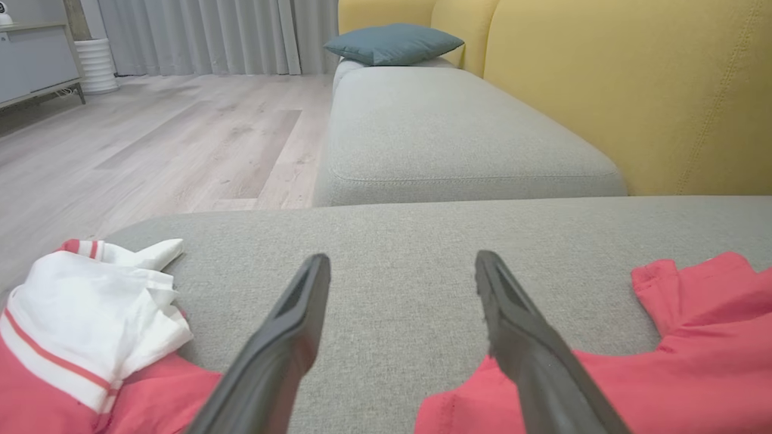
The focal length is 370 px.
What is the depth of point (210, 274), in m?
0.319
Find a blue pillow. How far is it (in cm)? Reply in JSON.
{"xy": [392, 44], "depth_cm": 156.9}
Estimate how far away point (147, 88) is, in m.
2.834
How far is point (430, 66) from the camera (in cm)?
153.7
